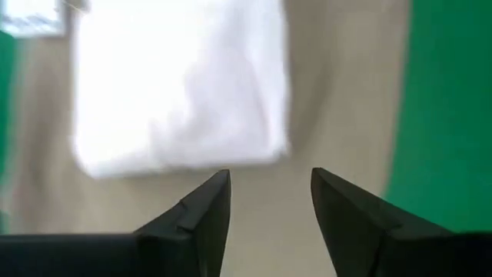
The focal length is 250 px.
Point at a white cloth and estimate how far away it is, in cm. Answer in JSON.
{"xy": [180, 70], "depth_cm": 16.4}
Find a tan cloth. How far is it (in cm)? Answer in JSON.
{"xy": [347, 33], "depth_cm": 16.0}
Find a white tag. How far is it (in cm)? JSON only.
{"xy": [31, 18], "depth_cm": 18.0}
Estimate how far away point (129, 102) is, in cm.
17.2
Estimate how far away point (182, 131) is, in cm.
16.7
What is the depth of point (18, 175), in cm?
17.6
